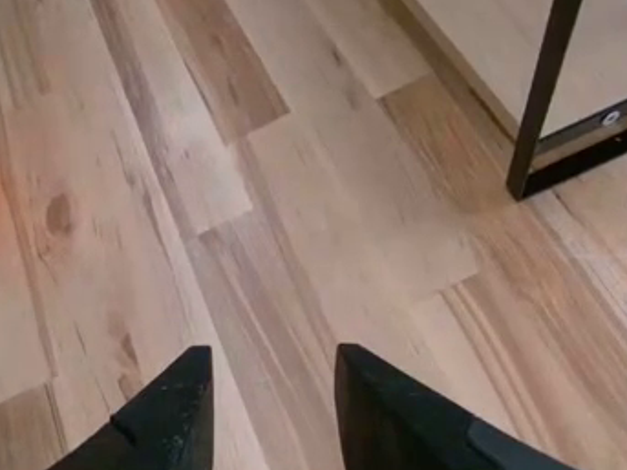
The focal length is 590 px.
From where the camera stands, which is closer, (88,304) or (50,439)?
(50,439)

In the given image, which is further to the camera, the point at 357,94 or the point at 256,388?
the point at 357,94

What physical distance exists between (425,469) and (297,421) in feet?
0.683

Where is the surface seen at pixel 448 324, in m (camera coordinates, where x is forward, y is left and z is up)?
(0.281, -0.061, -0.041)

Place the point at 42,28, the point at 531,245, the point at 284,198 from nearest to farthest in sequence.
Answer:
the point at 531,245
the point at 284,198
the point at 42,28

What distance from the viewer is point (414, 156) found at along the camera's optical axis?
32.8 cm

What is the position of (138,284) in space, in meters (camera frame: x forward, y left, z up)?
(0.315, 0.096, -0.027)

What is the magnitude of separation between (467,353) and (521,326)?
1.06 inches

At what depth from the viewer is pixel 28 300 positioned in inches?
12.64

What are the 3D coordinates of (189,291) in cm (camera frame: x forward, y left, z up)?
(30.9, 6.6, -3.0)

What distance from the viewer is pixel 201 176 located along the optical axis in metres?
0.343

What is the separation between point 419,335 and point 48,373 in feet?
0.630

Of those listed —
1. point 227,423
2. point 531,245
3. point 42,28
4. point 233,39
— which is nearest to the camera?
point 227,423

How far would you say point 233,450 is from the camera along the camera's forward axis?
0.872 ft

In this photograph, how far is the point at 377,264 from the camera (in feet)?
0.988

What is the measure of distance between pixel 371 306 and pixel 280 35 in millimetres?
193

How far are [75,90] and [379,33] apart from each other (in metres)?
0.204

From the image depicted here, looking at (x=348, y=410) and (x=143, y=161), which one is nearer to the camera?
(x=348, y=410)

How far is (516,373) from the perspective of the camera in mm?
267

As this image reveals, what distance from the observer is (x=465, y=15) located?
1.009ft

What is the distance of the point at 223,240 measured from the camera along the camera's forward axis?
1.051 ft

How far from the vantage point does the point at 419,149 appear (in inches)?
12.96
